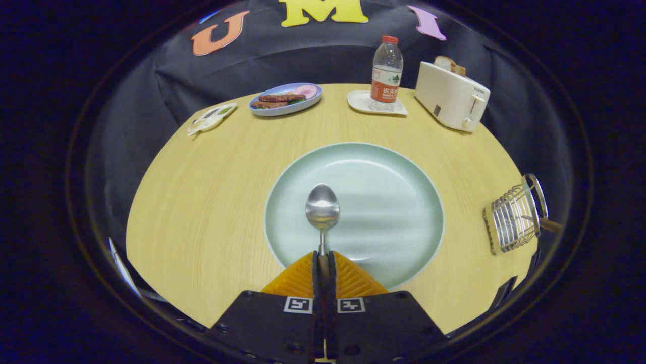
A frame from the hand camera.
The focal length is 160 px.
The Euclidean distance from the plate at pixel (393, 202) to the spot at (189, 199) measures 34.2 cm.
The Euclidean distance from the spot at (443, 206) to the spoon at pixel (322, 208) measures 17.3 cm.
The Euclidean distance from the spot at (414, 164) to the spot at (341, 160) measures 10.5 cm.
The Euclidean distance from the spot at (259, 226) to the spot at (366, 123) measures 29.8 cm.
